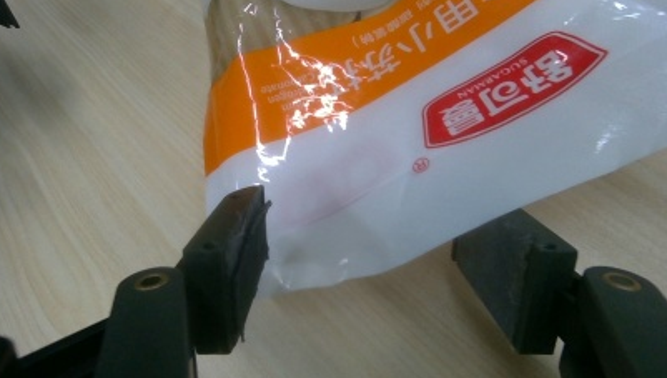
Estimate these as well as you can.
### At which pixel can you see the plastic bag, and how far away, in millimeters?
(441, 145), 104 millimetres

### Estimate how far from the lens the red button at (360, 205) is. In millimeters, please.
Not found.

